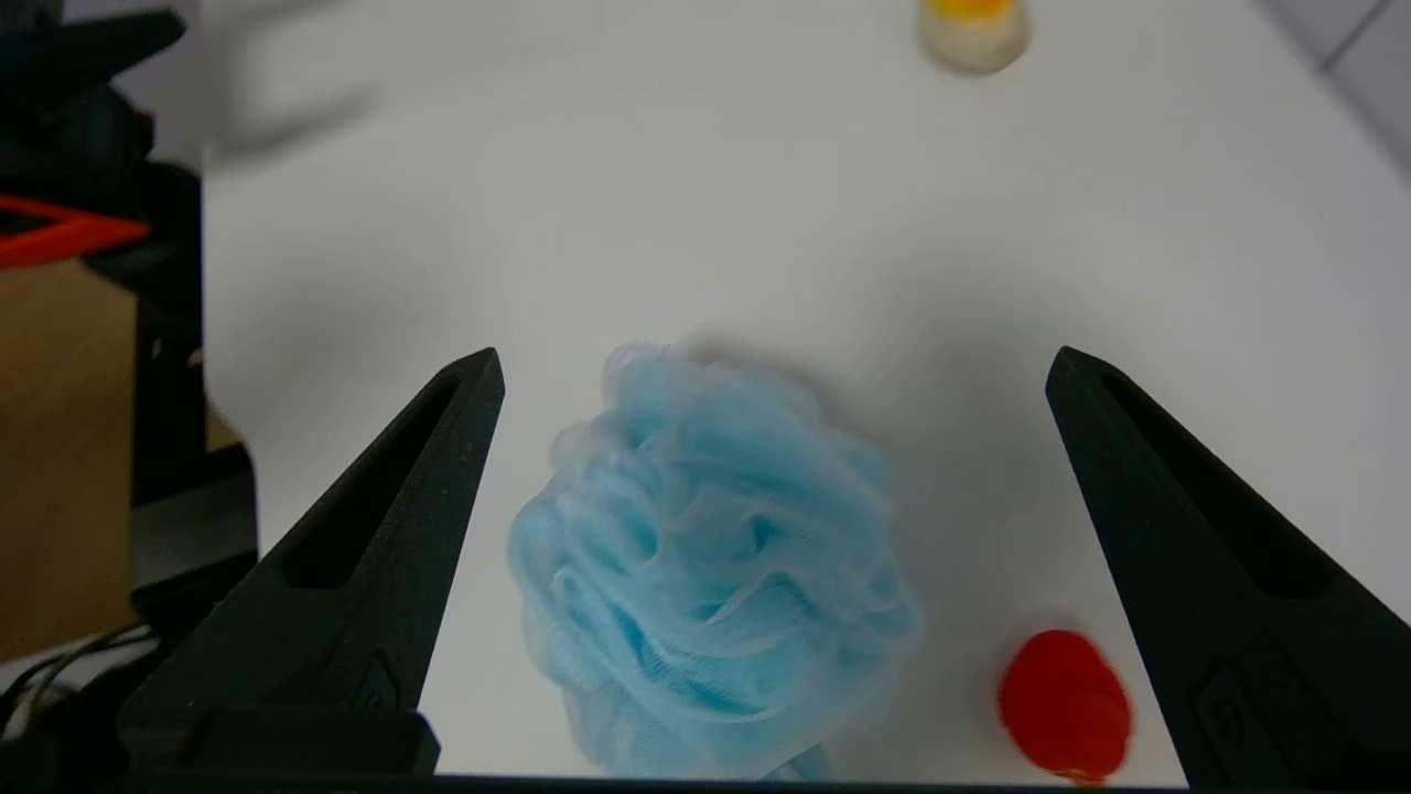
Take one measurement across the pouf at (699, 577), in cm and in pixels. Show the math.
Physical size ≈ 12.4 cm
Edge pixels: (550, 481), (876, 691)
Apparent size = sqrt((876 - 550)^2 + (691 - 481)^2) = 388 px
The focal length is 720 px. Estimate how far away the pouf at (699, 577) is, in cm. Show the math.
Distance = focal length * physical size / apparent size = 720 * 12.4 / 388 = 23.0 cm
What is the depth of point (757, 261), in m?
0.369
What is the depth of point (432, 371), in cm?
35.5
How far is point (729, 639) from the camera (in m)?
0.208
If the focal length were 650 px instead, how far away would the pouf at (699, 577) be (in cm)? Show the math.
Distance = focal length * physical size / apparent size = 650 * 12.4 / 388 = 20.8 cm
